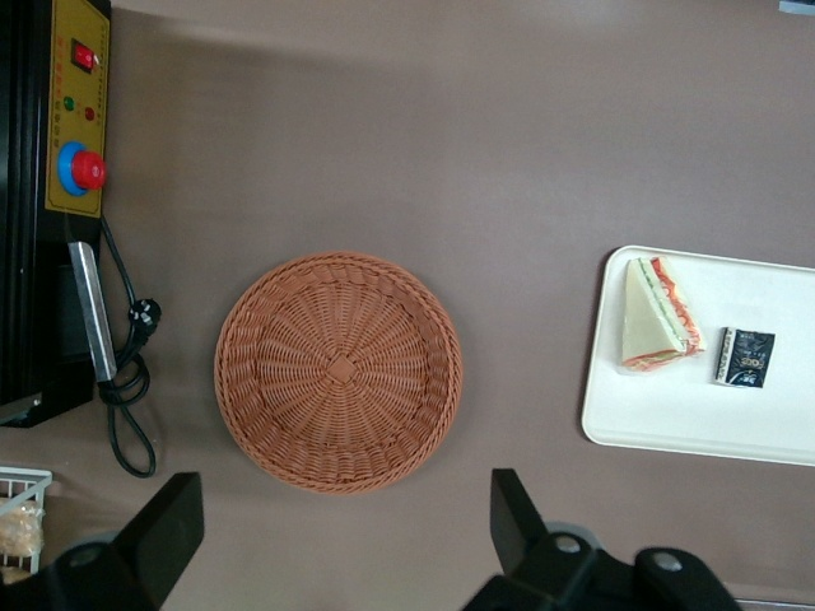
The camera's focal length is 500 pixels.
To hide the sandwich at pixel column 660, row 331, which half of the photo should you cover, the left or right? -> right
Reading the photo right to left like a line of Arabic text, do you come to the tray at pixel column 671, row 407 after or before the photo's centre? -> before
